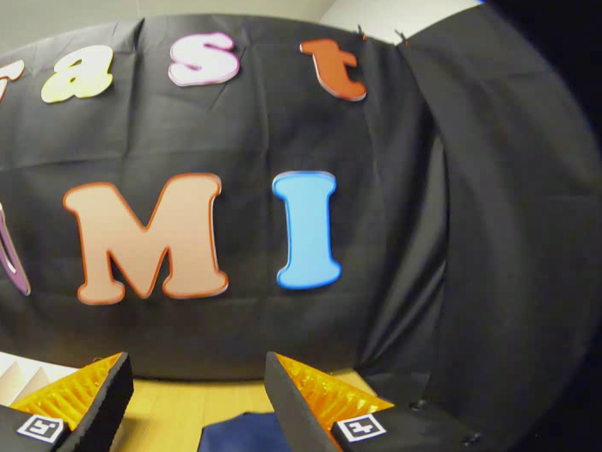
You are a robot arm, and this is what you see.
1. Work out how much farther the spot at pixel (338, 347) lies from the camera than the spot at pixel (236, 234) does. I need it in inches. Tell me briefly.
About 4.5in.
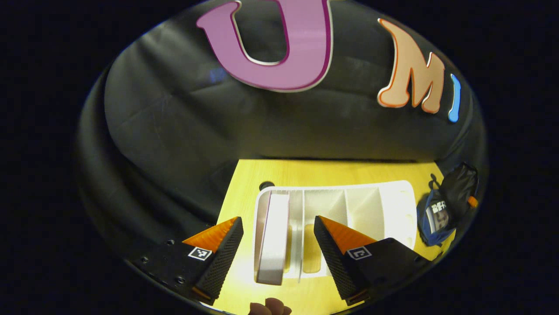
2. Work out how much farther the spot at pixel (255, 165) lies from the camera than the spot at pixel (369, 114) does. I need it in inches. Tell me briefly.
About 8.2in.
